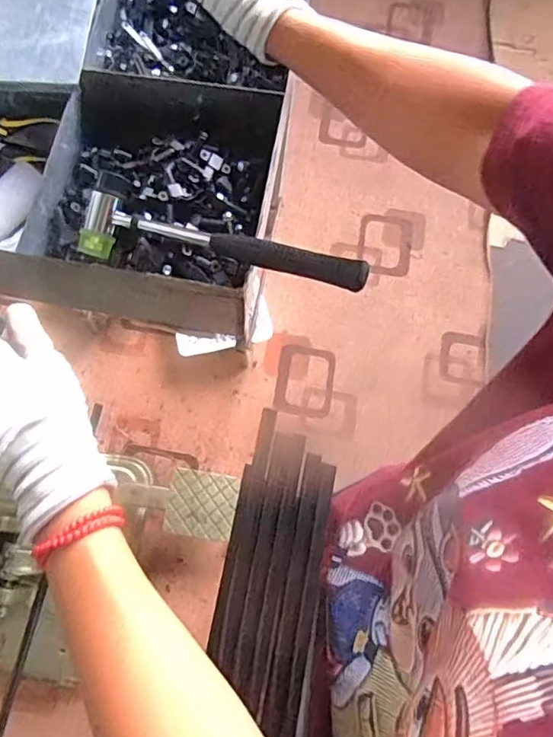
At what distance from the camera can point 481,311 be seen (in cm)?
148.4

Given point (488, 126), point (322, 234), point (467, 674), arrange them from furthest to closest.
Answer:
point (322, 234)
point (488, 126)
point (467, 674)

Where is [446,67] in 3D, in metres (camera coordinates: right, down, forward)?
(0.106, -0.199, 0.365)

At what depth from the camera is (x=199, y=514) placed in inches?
46.17

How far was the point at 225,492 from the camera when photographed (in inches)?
47.31

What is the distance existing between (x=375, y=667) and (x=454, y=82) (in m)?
0.35

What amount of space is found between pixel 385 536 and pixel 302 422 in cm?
101.1

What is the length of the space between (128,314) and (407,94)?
323 mm

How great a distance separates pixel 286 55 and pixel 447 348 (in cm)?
116.1

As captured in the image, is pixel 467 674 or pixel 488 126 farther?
pixel 488 126

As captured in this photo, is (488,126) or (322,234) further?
(322,234)

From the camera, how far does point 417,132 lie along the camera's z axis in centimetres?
38.0

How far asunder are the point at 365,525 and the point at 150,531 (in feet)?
3.37

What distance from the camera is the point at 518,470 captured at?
0.24m

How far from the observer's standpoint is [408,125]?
381 mm

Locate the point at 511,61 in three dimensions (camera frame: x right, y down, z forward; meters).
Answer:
(0.739, -1.013, 1.840)

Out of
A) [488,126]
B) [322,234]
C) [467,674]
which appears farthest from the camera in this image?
[322,234]

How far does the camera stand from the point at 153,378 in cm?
136.5

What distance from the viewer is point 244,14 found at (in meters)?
0.39

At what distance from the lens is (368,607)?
0.33 metres

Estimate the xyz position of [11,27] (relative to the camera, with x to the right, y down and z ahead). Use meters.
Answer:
(-0.263, -0.335, 0.496)

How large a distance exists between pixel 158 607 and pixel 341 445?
1.08 m
